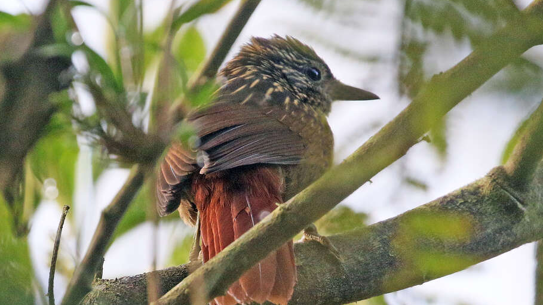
- Does the spot at pixel (406,185) or the bird at (254,156) sit farther from the camera? Reply in plain English.
- Of the spot at pixel (406,185) and the bird at (254,156), the one farther from the camera is the bird at (254,156).
- Distance of the tree branch at (318,273) from the lens (meters)? No need to be exact. Reply in plain English.
- The distance between the camera and the tree branch at (318,273) comes out to 0.41 metres.
- checking depth order, the spot at pixel (435,64) or the spot at pixel (267,276) nearer the camera? Reply in plain English.
- Of the spot at pixel (435,64) and the spot at pixel (267,276), the lower depth value goes to the spot at pixel (435,64).
- How far away from the viewer does the spot at pixel (278,262) sit (meters)? No need to be exact. Reply in plain English.
- The camera sees the spot at pixel (278,262) at a depth of 0.39 metres.
